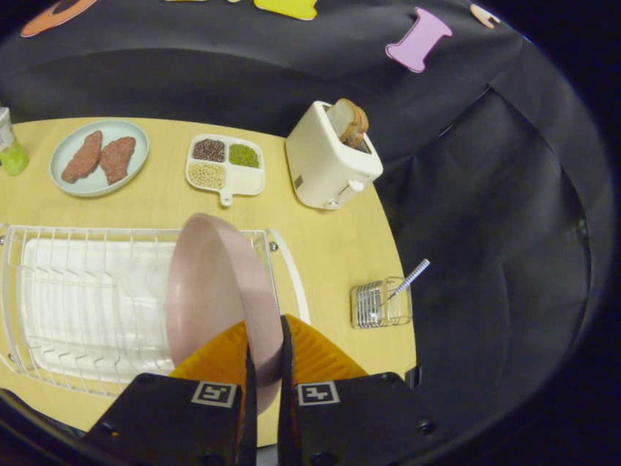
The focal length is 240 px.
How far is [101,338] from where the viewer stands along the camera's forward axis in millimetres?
194

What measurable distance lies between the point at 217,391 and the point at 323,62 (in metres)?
0.70

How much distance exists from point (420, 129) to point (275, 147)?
0.63m

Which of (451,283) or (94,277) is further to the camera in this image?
(451,283)

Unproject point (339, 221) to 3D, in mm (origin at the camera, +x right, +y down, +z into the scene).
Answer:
(70, -30, 559)

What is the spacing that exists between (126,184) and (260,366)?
425 mm

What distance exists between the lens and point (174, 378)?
0.06 m

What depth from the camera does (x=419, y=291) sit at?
95.1 cm

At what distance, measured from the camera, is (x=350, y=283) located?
496 millimetres

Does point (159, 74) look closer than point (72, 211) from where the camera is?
No

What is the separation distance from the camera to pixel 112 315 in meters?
0.22

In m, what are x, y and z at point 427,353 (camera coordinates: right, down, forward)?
(0.579, 0.636, 0.853)

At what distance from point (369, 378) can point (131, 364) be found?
12.80 inches

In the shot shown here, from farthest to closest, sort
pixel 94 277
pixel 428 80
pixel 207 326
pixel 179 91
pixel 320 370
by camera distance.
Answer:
pixel 428 80, pixel 179 91, pixel 94 277, pixel 207 326, pixel 320 370

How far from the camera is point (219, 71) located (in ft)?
1.33

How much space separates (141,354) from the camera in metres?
0.22

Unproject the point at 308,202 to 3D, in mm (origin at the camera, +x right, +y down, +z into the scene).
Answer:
(-4, -75, 507)

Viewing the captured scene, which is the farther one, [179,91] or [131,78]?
[179,91]

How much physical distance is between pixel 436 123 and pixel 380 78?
373 millimetres

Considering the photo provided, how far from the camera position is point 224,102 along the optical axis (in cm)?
50.9

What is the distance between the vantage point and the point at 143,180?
345mm

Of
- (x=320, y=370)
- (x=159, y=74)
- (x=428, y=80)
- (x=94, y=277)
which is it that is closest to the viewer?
(x=320, y=370)

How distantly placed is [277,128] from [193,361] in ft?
2.37
